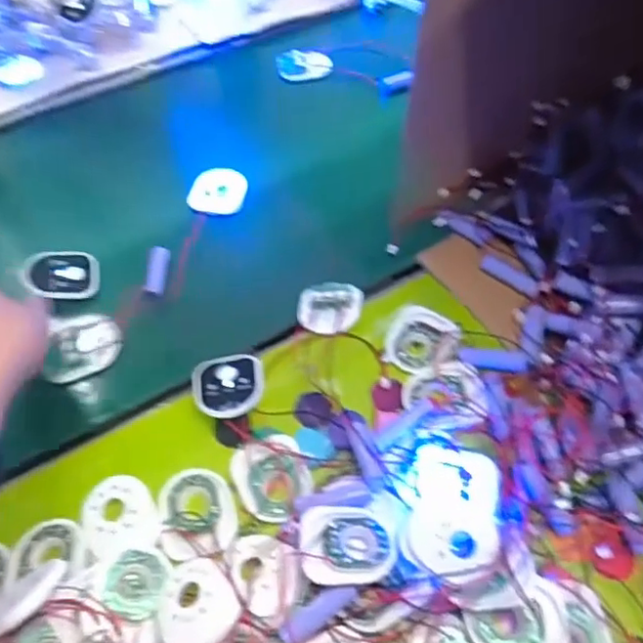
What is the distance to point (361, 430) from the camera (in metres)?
0.415

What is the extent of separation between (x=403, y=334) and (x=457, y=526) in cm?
15.9

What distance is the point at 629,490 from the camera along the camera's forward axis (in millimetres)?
376

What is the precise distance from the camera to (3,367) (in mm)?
308

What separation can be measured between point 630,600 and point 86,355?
0.421 m

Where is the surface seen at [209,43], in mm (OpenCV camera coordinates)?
(-136, -339, 739)

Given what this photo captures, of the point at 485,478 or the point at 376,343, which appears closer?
the point at 485,478

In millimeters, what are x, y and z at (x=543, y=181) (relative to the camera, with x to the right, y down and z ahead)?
(184, -116, 503)

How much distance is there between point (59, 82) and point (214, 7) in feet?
0.731

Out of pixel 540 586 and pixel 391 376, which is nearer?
pixel 540 586

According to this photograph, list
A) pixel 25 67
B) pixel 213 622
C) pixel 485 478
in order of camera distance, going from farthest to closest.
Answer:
1. pixel 25 67
2. pixel 485 478
3. pixel 213 622

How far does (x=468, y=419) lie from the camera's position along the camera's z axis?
41.7 cm

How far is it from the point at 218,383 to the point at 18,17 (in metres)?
0.575

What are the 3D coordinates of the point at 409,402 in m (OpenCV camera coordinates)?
(0.065, 0.059, 0.444)

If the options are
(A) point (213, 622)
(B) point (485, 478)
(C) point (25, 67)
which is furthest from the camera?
(C) point (25, 67)

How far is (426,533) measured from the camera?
36.5 cm

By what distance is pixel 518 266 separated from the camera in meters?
0.490

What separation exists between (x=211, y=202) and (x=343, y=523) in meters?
0.342

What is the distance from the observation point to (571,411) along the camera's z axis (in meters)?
0.415

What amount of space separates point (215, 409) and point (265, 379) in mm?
45

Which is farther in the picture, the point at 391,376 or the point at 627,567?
the point at 391,376

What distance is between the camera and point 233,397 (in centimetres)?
43.4

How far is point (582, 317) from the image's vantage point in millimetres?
440
